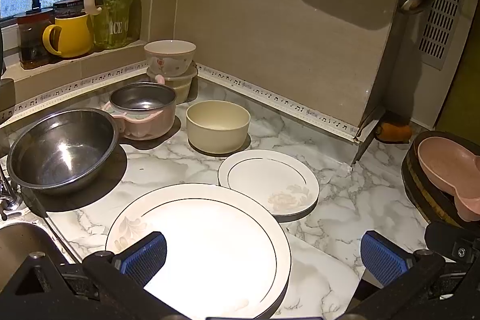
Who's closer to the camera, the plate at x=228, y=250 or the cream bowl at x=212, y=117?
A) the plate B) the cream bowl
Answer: A) the plate
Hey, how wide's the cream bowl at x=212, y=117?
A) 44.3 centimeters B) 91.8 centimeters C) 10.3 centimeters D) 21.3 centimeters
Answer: C) 10.3 centimeters
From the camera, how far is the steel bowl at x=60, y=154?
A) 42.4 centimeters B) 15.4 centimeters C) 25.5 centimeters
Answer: A) 42.4 centimeters
